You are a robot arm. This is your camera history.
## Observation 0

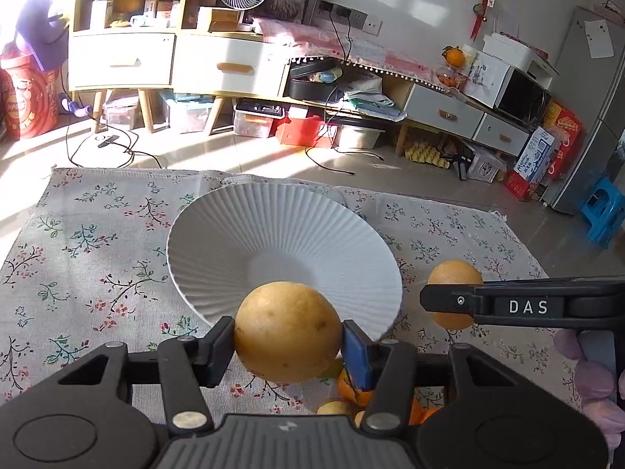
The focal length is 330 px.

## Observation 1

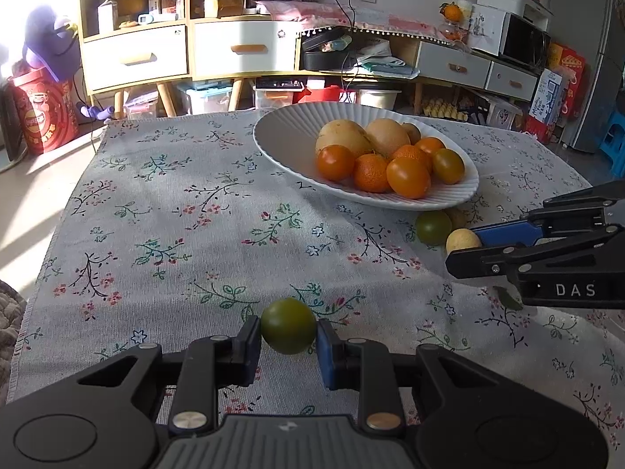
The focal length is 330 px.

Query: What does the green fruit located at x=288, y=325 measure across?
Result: Looks like 2.0 cm.
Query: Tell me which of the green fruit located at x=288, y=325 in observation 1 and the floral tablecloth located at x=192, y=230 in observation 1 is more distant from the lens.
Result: The floral tablecloth, I'd say.
